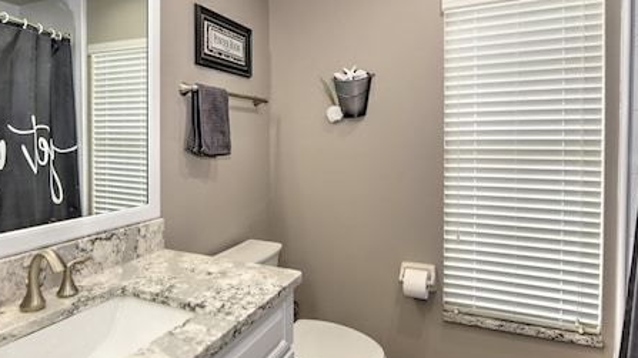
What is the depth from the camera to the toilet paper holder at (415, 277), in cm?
190.4
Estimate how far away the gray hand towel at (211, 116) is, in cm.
165.6
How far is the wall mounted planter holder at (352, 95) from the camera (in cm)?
203.7
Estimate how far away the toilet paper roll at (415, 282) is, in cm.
183.3
